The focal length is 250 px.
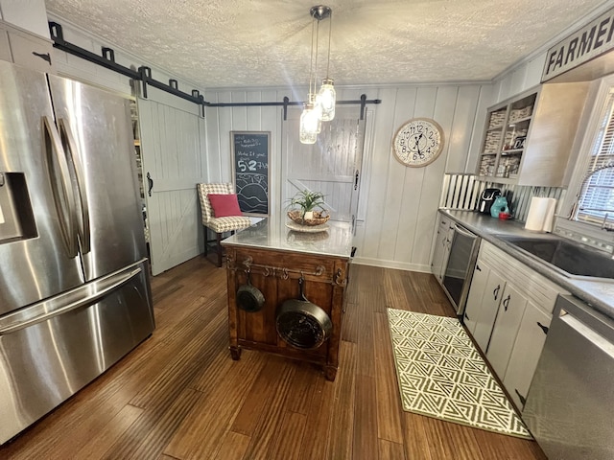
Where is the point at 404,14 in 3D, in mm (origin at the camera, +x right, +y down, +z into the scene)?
(677, -1498, 1750)

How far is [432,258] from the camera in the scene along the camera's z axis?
140 inches

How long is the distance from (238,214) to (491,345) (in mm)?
3316

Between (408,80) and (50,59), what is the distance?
3340mm

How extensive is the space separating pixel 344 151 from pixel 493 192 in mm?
1899

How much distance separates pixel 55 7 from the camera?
1.88m

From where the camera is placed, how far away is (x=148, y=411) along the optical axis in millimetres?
1482

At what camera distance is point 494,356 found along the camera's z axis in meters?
1.83

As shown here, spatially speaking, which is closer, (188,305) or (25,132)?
(25,132)

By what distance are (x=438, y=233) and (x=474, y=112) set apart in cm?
155

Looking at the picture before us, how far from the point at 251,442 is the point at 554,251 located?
8.20ft

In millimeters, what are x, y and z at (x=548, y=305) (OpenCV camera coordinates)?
(1291, 403, 1346)

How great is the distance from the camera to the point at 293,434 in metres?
1.38

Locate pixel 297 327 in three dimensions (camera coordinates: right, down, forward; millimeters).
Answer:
(-58, 616, 1591)

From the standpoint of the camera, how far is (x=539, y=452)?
1.34 meters

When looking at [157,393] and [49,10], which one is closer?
[157,393]

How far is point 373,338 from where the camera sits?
2.20 metres

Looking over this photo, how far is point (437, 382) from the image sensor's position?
1744 mm

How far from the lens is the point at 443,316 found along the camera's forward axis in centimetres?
254

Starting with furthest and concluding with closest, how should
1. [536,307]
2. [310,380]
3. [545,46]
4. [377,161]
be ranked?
[377,161]
[545,46]
[310,380]
[536,307]

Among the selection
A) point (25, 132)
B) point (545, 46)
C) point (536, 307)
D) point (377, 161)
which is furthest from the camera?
point (377, 161)

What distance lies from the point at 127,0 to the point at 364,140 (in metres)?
2.68

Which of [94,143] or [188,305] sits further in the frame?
[188,305]
